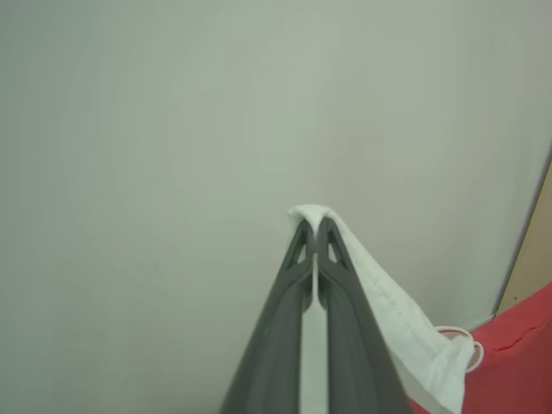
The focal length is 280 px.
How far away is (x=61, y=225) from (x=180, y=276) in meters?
0.17

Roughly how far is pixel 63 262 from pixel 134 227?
9.2 centimetres

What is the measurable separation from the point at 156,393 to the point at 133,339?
5.19 inches

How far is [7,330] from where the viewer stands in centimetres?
36.5

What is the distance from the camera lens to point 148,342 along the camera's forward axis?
46.3cm

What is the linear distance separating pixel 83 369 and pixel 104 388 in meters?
0.06

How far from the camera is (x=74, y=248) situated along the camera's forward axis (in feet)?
1.24

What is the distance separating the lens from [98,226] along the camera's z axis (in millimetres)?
383

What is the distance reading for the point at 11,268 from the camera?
1.150ft

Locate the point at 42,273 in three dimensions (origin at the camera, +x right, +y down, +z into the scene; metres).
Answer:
(-0.290, 0.083, 0.368)

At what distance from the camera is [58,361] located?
40.5cm

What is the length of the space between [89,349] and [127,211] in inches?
8.64

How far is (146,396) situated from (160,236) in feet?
0.99

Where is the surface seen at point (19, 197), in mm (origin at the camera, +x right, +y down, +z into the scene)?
(-286, -10, 334)

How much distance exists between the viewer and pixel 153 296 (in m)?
0.44

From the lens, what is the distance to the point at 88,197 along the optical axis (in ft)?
1.20

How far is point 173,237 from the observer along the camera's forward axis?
42.7 centimetres

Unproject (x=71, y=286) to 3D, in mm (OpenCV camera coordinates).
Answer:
(-269, 105, 388)

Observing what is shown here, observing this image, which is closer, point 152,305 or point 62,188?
point 62,188
